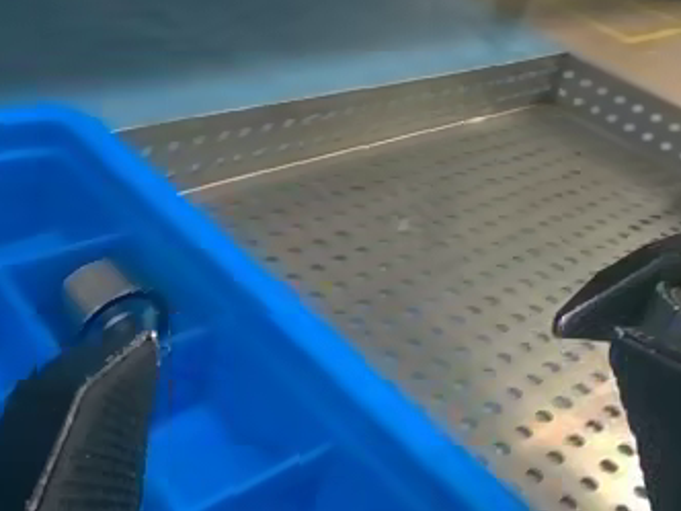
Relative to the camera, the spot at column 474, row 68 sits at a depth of 22 inches.
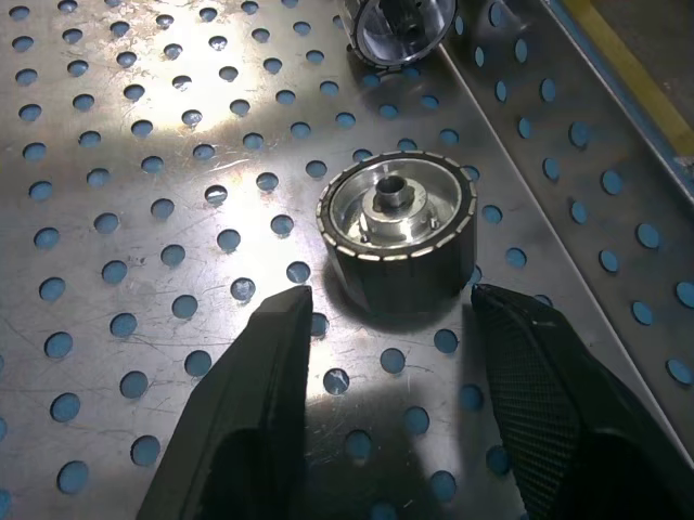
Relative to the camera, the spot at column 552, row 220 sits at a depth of 5 inches.
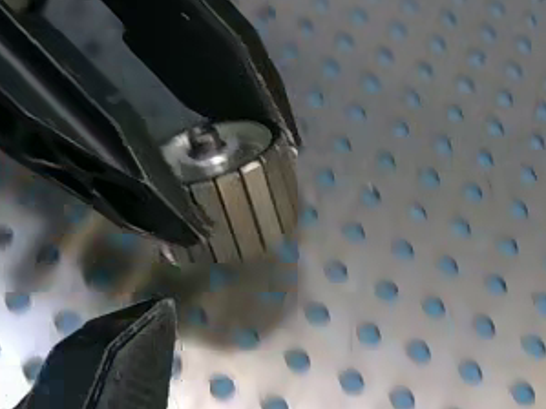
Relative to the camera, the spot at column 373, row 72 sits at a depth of 10 inches.
